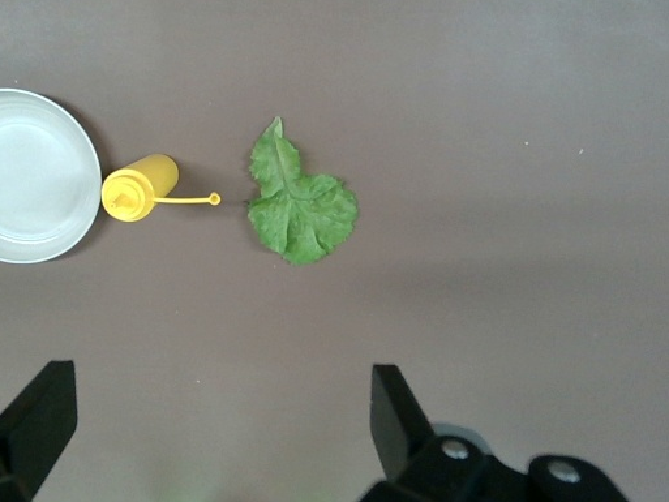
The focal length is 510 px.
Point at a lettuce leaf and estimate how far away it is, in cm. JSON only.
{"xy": [297, 201], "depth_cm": 57.6}
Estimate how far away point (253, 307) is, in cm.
61.5
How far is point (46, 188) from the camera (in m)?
0.583
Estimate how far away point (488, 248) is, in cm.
59.9
